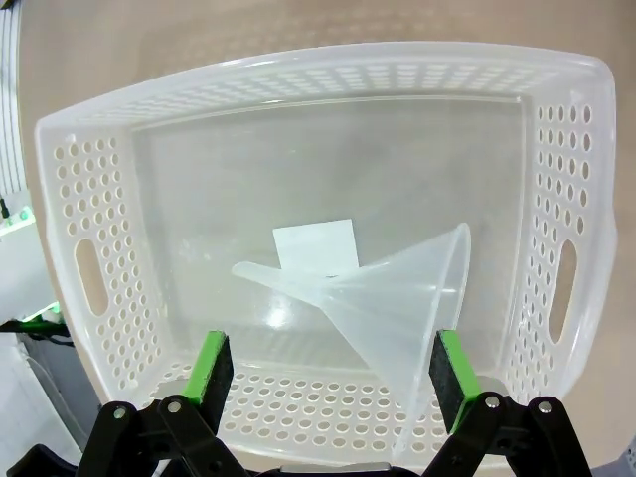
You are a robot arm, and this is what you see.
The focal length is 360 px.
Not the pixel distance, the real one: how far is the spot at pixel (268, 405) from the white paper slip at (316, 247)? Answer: Close to 0.115 metres.
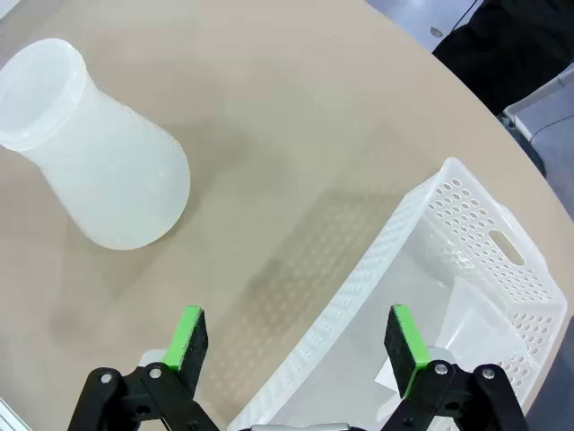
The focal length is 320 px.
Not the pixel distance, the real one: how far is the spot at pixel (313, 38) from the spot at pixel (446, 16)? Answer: Close to 2.035 metres.
